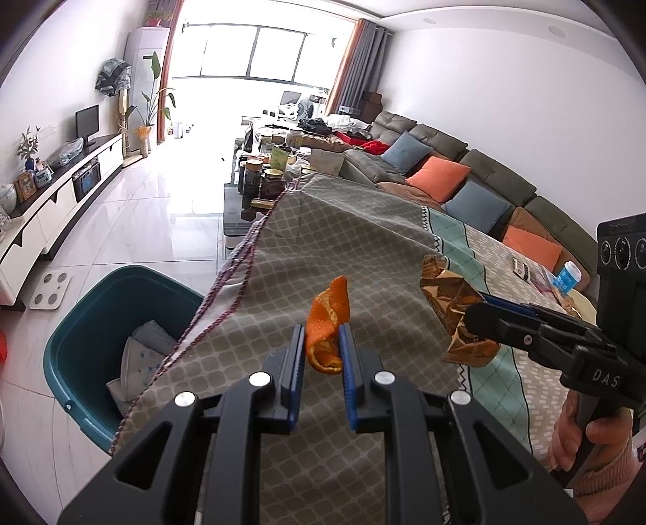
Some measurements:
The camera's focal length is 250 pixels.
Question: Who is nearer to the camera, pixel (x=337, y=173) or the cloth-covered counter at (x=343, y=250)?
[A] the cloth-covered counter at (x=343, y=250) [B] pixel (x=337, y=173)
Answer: A

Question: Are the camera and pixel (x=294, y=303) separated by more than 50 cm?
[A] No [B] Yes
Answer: A

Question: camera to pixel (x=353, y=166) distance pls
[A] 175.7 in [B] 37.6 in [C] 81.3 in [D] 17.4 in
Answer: C

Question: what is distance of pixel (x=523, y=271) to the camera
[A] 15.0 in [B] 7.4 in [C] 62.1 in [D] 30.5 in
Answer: A

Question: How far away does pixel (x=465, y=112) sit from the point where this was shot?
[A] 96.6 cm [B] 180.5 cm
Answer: B

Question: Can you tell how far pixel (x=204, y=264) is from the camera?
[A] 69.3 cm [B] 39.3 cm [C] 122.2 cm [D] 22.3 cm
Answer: C

